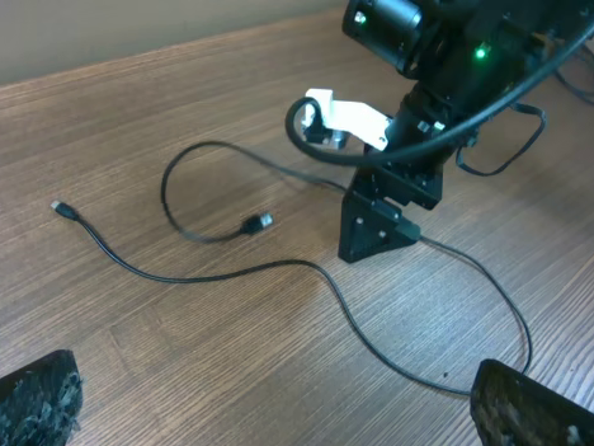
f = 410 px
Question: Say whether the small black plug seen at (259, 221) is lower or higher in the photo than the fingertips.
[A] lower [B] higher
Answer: [B]

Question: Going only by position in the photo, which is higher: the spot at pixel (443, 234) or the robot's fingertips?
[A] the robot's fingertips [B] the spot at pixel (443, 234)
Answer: [B]

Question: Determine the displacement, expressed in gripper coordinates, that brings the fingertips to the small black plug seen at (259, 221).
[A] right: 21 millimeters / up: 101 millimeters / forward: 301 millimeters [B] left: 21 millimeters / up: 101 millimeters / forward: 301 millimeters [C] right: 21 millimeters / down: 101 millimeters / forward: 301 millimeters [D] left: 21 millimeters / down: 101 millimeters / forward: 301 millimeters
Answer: [D]

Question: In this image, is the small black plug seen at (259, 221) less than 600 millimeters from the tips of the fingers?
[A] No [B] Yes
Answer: [B]

